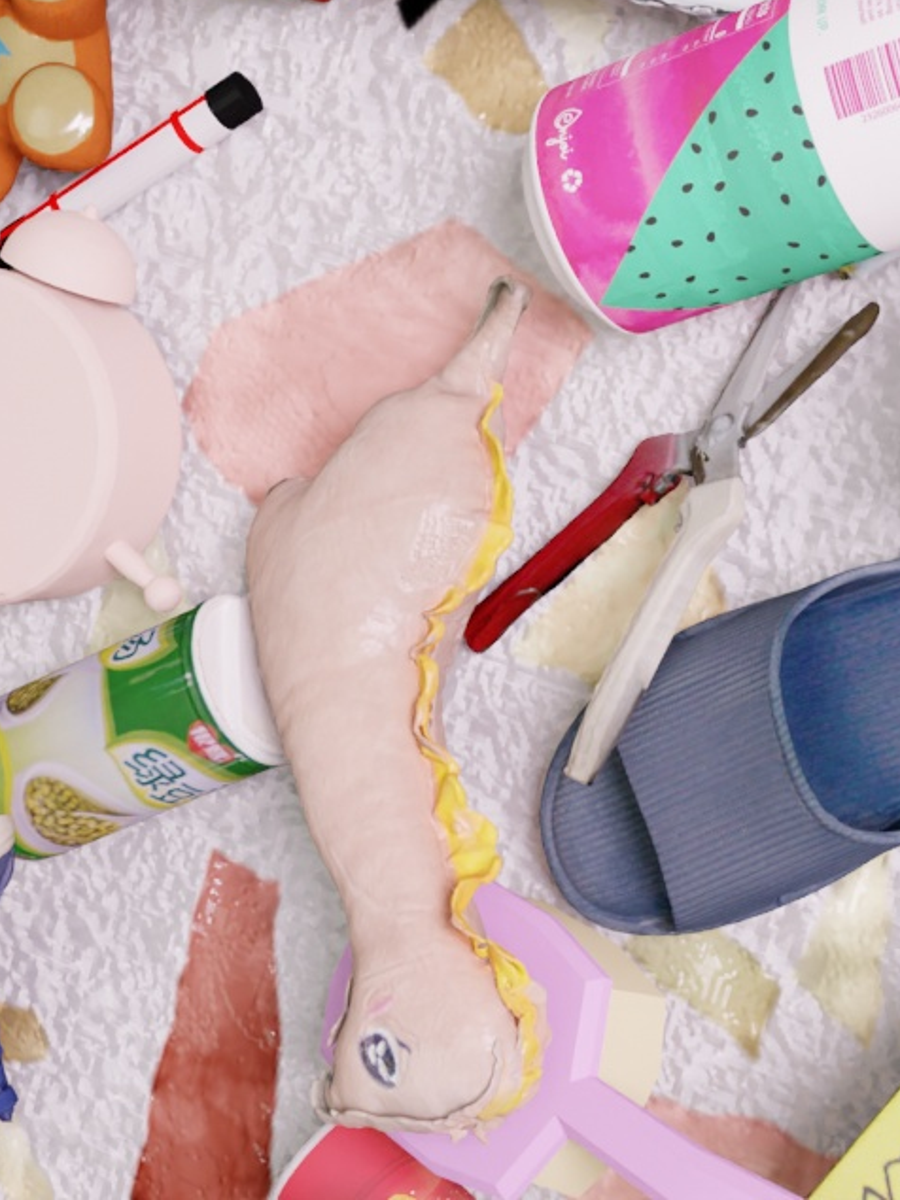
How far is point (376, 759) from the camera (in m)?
0.55
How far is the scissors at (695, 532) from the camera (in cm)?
59.7
